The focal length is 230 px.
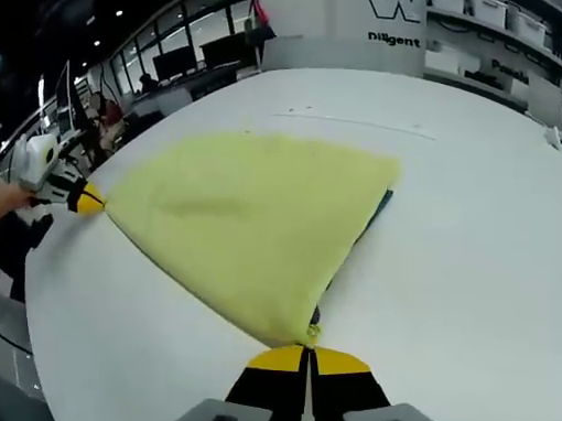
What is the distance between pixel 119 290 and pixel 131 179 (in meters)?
0.217

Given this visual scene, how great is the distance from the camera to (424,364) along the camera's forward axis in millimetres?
93

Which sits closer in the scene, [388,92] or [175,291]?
[175,291]

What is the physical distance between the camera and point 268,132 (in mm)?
356

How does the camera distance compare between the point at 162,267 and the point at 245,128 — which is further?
the point at 245,128

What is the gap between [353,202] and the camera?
18.8 centimetres

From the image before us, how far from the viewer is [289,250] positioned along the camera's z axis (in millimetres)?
163

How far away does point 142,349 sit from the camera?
5.08 inches

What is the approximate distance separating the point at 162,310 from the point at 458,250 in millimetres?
241

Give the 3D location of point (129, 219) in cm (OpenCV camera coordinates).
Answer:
(-19.1, 0.5, 24.8)

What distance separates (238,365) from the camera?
0.380 feet

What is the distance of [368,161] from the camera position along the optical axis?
0.777ft

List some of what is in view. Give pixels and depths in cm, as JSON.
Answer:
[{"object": "template", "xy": [379, 209], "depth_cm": 19.1}]

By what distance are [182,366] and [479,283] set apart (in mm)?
221

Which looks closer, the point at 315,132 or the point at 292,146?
the point at 292,146

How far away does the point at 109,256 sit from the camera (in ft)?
0.699

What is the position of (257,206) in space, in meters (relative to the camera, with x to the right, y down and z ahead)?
(-0.021, -0.004, 0.209)

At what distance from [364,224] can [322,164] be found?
10.1 cm
